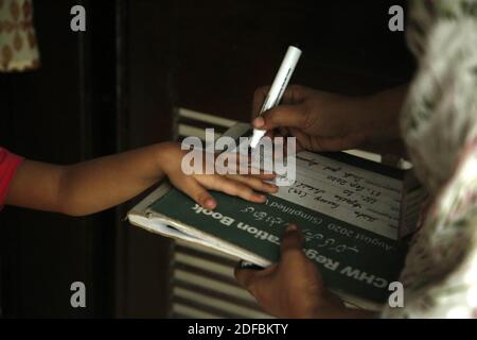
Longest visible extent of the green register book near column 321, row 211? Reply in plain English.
around 33 cm
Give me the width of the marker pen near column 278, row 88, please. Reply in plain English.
The marker pen near column 278, row 88: about 2 cm.
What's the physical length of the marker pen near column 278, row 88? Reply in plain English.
close to 14 cm
